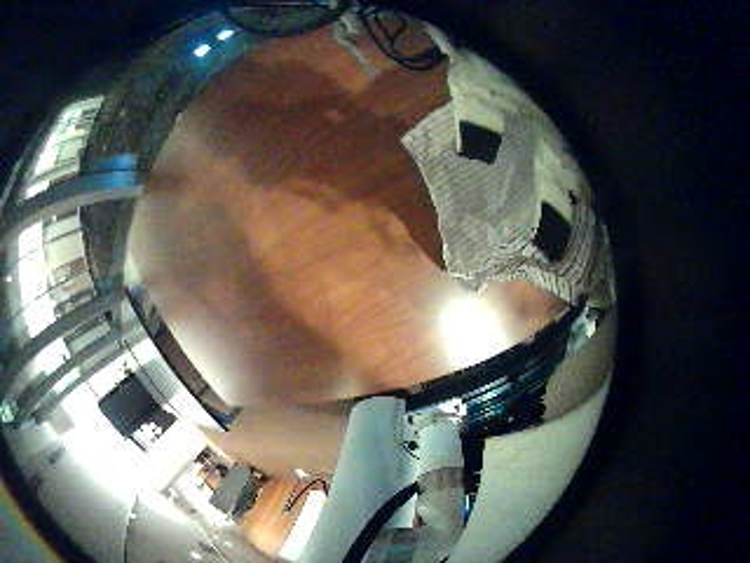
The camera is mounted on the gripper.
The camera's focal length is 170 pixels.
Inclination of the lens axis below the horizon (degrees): 76 deg
